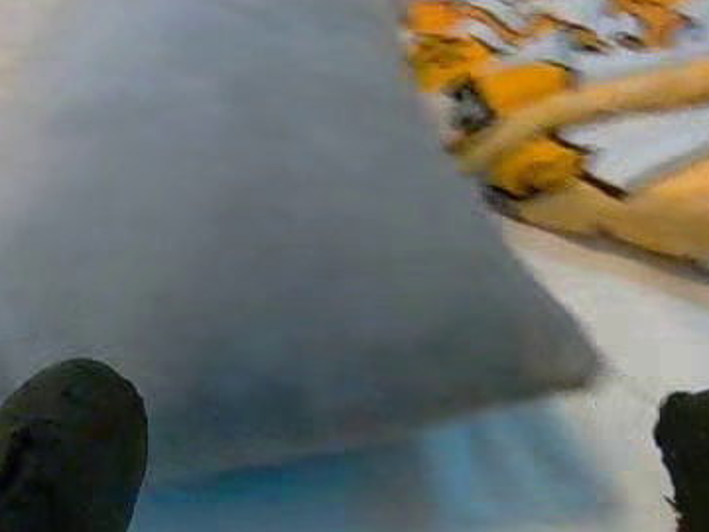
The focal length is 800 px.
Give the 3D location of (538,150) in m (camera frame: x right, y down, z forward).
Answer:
(0.098, -0.061, 0.436)

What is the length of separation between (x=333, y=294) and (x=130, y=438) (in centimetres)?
15.6

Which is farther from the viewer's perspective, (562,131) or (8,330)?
(562,131)

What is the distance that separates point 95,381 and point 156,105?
0.715 ft

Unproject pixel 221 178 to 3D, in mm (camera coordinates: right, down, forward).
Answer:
(-45, -29, 271)

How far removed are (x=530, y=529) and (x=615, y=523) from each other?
0.107 ft

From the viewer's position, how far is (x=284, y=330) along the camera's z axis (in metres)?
0.244

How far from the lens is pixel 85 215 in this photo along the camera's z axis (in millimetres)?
261

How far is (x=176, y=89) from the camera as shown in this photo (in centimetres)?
30.3

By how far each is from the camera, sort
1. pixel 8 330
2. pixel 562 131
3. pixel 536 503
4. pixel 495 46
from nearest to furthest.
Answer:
pixel 8 330, pixel 536 503, pixel 562 131, pixel 495 46

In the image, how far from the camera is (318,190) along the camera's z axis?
0.893 feet

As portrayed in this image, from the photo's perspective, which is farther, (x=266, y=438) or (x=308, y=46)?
(x=308, y=46)

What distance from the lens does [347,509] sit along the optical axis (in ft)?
1.042

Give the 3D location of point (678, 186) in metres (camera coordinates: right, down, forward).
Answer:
(0.154, -0.037, 0.386)

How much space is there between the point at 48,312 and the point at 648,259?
29.6 centimetres

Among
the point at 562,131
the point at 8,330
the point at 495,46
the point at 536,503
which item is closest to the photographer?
the point at 8,330

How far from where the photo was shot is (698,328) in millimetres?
369

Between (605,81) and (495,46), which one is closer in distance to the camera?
(605,81)

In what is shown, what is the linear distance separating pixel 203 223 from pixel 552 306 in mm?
119

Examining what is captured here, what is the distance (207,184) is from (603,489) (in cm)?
19.5

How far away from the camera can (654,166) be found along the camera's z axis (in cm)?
40.5

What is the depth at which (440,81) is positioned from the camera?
59.7 cm

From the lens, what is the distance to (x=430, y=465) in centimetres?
33.3
